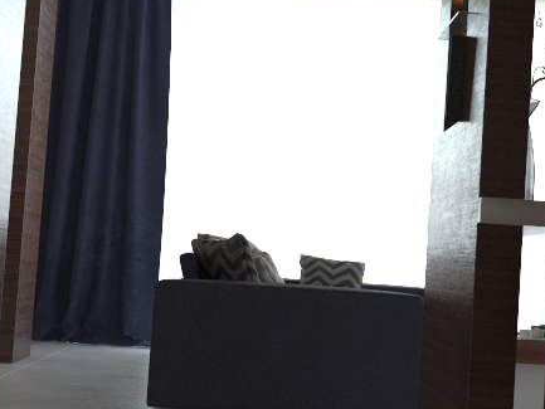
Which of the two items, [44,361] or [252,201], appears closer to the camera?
[44,361]

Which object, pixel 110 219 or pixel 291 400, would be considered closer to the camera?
pixel 291 400

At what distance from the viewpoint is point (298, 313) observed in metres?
4.12

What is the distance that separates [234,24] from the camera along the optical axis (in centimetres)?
752

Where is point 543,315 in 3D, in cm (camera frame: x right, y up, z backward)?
(184, -75, -745)

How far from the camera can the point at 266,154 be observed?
24.7 feet

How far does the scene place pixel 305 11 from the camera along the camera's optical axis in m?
7.61

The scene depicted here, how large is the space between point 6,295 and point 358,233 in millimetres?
2633

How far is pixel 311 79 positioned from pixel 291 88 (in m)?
0.19

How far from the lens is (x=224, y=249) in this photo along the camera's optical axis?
14.2 feet

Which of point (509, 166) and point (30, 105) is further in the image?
point (30, 105)

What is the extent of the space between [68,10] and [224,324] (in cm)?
399

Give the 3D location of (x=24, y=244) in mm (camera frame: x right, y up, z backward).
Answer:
(-1279, -208, -5831)

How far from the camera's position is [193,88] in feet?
24.6

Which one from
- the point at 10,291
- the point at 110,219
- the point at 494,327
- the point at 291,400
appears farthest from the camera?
the point at 110,219

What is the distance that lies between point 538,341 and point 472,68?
2099mm

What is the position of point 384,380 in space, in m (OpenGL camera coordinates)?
(0.42, -0.66, -4.12)

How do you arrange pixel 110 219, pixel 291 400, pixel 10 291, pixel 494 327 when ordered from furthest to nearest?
pixel 110 219 > pixel 10 291 > pixel 291 400 > pixel 494 327

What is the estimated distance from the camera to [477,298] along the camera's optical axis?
2.54 meters

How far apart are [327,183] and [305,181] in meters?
0.16

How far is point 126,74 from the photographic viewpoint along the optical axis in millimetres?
7505

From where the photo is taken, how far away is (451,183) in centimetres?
293

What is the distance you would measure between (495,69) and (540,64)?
5208 millimetres
